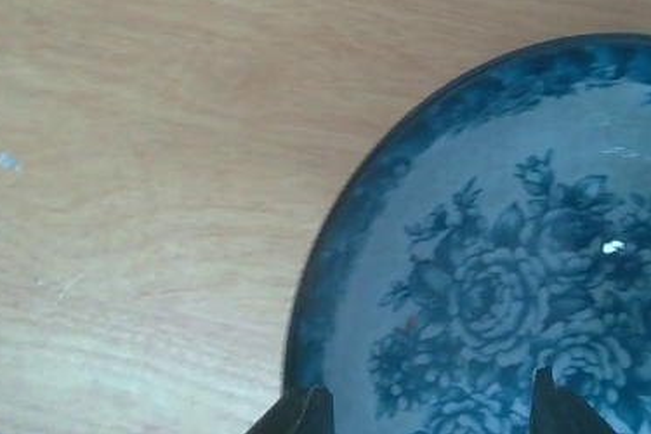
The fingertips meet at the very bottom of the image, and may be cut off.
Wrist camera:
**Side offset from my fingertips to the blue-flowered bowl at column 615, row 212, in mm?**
42 mm right

